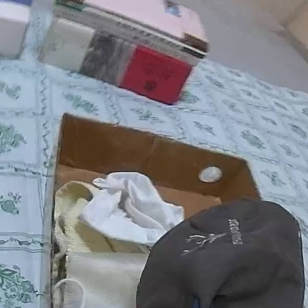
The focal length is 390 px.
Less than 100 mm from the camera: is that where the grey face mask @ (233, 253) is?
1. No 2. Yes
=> 1. No
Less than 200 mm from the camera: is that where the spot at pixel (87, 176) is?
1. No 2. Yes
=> 1. No
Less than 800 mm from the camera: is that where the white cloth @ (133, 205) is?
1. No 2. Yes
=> 2. Yes
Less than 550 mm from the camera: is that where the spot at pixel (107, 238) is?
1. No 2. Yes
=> 2. Yes
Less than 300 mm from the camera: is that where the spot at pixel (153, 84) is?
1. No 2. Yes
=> 1. No
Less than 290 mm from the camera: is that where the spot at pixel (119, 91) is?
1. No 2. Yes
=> 1. No
